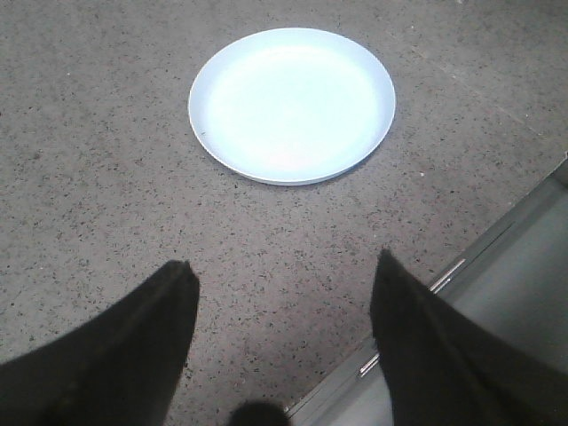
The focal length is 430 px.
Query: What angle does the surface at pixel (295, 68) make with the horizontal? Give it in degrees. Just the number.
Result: 0
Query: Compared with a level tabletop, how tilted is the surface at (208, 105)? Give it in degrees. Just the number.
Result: 25
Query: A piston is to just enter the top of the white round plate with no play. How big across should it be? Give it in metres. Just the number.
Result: 0.17
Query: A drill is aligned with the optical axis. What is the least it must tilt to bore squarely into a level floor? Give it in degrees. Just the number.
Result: 30
